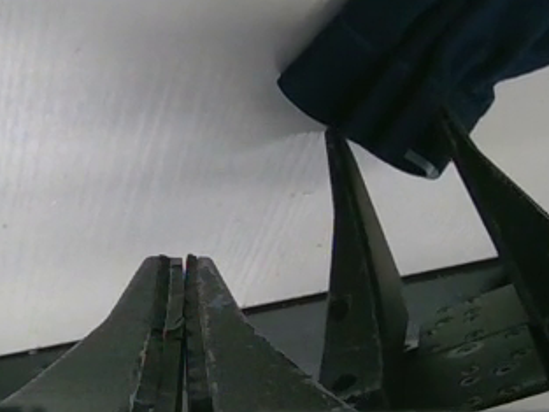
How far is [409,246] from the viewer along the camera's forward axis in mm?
410

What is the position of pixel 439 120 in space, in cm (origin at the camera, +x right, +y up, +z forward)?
(5.5, 3.0, 26.7)

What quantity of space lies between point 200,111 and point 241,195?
57 mm

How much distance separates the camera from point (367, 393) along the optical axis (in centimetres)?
22.8

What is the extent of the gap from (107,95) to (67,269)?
9.0 cm

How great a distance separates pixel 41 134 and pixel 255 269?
150 mm

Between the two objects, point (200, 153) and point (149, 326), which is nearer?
point (149, 326)

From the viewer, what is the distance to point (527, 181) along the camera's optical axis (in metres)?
0.416

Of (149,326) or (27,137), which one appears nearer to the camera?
(149,326)

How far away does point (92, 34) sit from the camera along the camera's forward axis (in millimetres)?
216

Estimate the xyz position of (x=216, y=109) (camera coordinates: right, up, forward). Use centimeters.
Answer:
(-2.2, 3.4, 26.7)

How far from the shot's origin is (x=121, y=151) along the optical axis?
26.0 centimetres

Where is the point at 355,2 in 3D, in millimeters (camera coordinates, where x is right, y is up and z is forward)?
(25, 67, 250)

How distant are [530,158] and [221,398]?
35.1 centimetres

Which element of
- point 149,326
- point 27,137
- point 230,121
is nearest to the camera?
point 149,326

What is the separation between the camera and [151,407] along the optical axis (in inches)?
2.96

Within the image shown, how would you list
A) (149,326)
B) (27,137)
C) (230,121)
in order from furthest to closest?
(230,121) > (27,137) > (149,326)

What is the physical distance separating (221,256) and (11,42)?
0.525ft

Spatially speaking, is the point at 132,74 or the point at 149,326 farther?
the point at 132,74

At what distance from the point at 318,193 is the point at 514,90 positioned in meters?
0.099

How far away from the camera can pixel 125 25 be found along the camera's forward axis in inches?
8.66

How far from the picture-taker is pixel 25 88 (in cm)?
22.0

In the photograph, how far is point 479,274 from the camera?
0.483 metres
